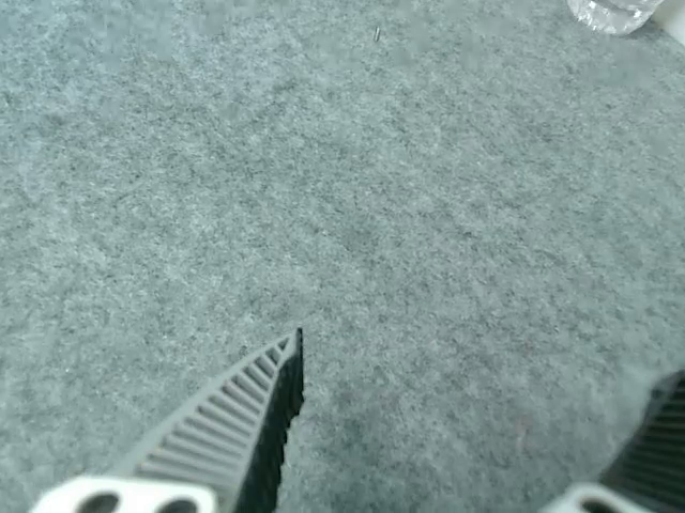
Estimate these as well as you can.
So which is further, the point at (356, 450) or the point at (499, 50)?
Answer: The point at (499, 50)
What's the camera's distance to the point at (192, 126) (inches)?
Answer: Around 6.9 inches
Using depth, how far is the point at (499, 50) from the point at (192, 126) (inches)?
Answer: Around 5.8 inches
How far away from the viewer does the point at (146, 326) sit (inches)?
Answer: Around 5.7 inches
Let me know the depth of the point at (456, 295). [inches]
Answer: Around 6.5 inches
